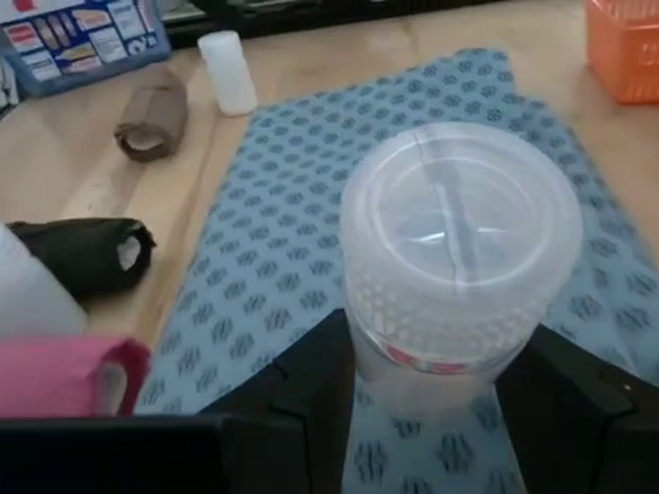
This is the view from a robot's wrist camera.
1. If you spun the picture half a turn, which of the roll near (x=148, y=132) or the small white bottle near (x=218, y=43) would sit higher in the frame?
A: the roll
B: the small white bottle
A: the roll
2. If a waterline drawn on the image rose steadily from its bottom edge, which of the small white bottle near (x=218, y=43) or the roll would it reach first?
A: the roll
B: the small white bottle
A: the roll
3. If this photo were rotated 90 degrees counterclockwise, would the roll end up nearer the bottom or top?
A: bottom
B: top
A: bottom
